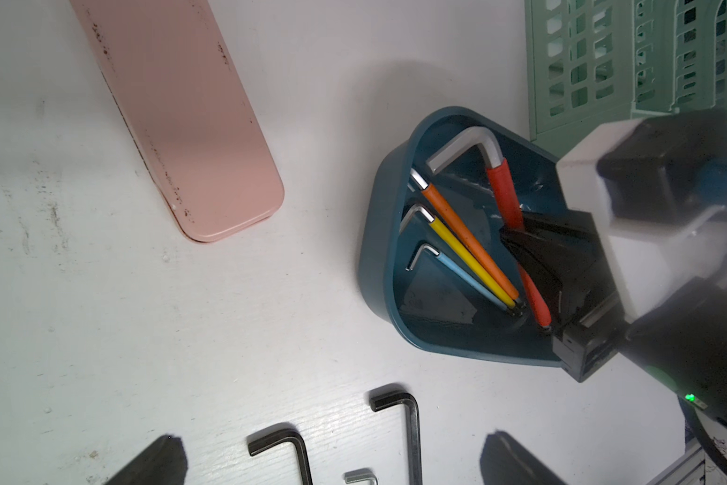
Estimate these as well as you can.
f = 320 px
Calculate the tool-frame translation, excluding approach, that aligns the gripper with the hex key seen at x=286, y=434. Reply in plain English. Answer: Move the gripper 3.8 cm to the left and 13.0 cm down.
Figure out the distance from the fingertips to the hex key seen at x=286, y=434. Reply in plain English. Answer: I'd put it at 17.0 cm.
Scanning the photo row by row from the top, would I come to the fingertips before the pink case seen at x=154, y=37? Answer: No.
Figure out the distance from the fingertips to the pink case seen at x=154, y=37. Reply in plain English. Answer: I'd put it at 21.7 cm.
